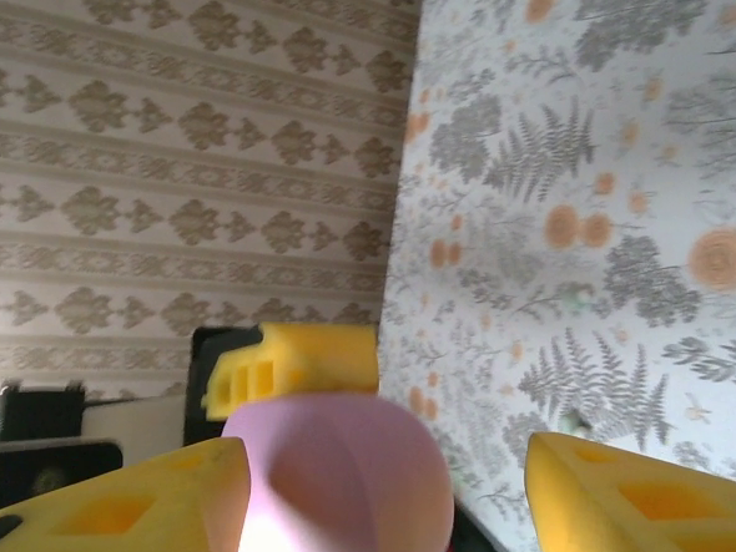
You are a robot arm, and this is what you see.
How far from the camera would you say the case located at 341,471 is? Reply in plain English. Relative to the camera, the case located at 341,471 sits at a depth of 8.7 cm.
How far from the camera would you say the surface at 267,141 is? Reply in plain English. Relative to the camera, the surface at 267,141 sits at a depth of 75.2 cm.
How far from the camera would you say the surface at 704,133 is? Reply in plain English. Relative to the camera, the surface at 704,133 sits at a depth of 32.4 cm.
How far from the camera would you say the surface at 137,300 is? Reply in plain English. Relative to the camera, the surface at 137,300 sits at a depth of 72.2 cm.
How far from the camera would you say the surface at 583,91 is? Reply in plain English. Relative to the camera, the surface at 583,91 sits at a depth of 42.8 cm.
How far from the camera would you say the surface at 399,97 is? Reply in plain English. Relative to the camera, the surface at 399,97 sits at a depth of 81.9 cm.
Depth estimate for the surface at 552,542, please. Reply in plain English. The distance from the camera to the surface at 552,542 is 8.1 cm.
